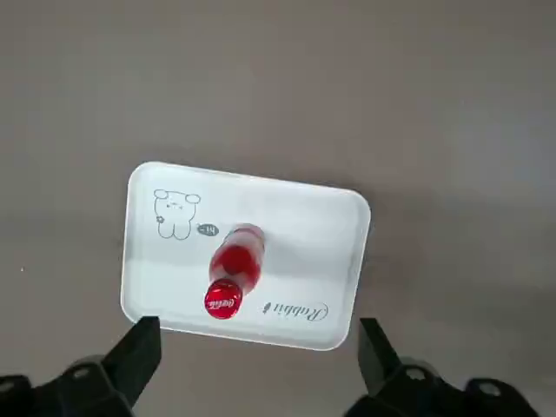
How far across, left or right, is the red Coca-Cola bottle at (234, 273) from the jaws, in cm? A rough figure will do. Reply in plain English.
The arm's lateral step to align the jaws with the red Coca-Cola bottle at (234, 273) is 3 cm left.

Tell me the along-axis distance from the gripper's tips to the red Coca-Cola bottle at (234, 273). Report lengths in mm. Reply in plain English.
Ignoring sideways offset, the red Coca-Cola bottle at (234, 273) is ahead of the fingertips along the tool axis by 134 mm.

